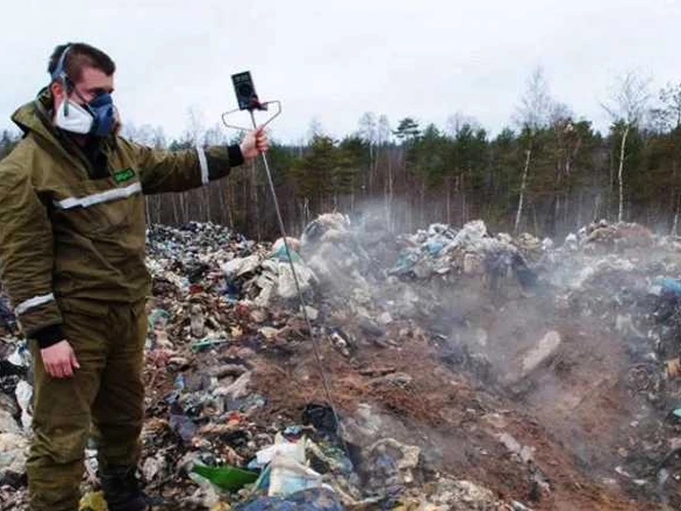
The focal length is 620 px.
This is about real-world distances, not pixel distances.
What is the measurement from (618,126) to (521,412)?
20.8 m

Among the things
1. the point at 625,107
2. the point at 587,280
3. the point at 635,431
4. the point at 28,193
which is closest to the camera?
the point at 28,193

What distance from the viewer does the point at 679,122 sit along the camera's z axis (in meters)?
22.4

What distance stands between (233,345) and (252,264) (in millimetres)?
2419

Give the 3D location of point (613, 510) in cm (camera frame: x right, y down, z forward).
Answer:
(180, 168, 400)

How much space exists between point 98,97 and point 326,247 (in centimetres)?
625

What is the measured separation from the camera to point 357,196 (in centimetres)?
3018

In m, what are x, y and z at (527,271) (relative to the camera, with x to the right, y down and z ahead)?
(2.53, 0.22, 8.26)

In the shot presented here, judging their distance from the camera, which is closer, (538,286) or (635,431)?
(635,431)

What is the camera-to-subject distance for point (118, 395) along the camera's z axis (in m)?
2.46

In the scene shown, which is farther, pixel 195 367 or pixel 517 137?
pixel 517 137

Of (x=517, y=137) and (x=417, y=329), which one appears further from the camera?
(x=517, y=137)

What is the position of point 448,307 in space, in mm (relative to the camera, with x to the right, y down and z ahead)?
(1368, 650, 7723)

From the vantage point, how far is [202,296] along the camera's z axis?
273 inches

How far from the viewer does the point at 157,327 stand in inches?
237

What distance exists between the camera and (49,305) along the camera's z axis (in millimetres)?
2018

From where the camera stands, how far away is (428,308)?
7.54 meters

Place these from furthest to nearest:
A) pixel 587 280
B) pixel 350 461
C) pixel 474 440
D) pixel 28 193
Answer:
pixel 587 280
pixel 474 440
pixel 350 461
pixel 28 193

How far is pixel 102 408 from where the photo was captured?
2.47 m

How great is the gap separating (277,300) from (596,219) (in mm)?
19848

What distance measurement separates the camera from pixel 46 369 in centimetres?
206

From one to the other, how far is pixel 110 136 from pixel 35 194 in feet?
1.31

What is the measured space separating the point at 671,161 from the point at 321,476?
22.8 m
